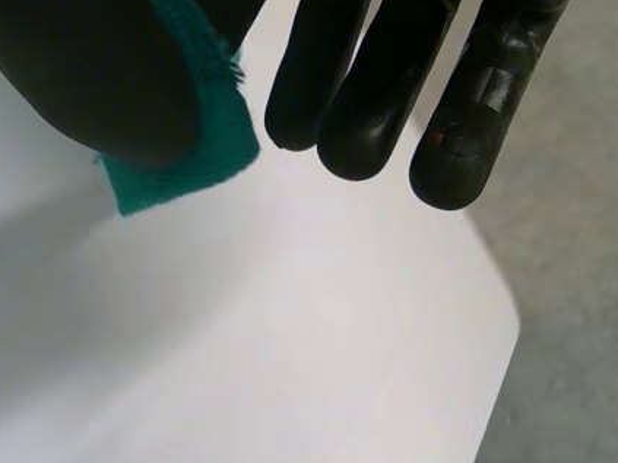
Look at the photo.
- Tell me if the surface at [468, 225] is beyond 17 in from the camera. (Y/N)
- Y
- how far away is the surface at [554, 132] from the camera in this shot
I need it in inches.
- 25.9 in
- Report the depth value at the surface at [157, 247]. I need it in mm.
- 347 mm
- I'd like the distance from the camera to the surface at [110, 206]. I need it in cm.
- 33.2 cm
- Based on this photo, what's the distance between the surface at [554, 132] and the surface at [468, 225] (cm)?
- 14.7 cm
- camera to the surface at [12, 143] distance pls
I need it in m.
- 0.297 m
